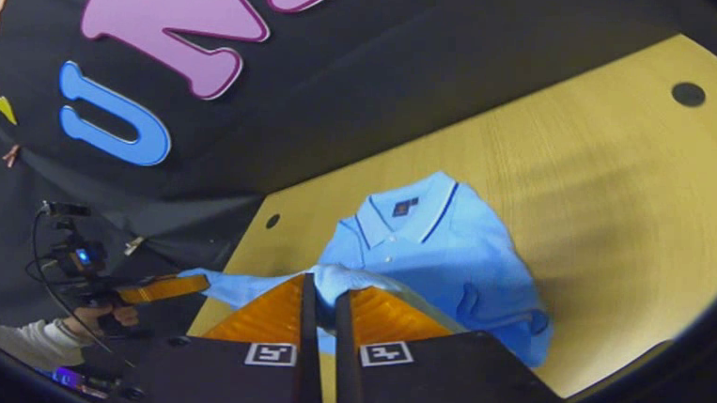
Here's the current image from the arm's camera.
Is it the case that the spot at pixel (146, 80) lies farther from the camera than the spot at pixel (404, 9)? Yes or no?
=> yes
distance the spot at pixel (404, 9) and the shirt located at (447, 243)
=> They're about 0.329 metres apart.
How far into the scene is the shirt located at (447, 243), counting from the camera?
=> Roughly 0.334 metres from the viewpoint.
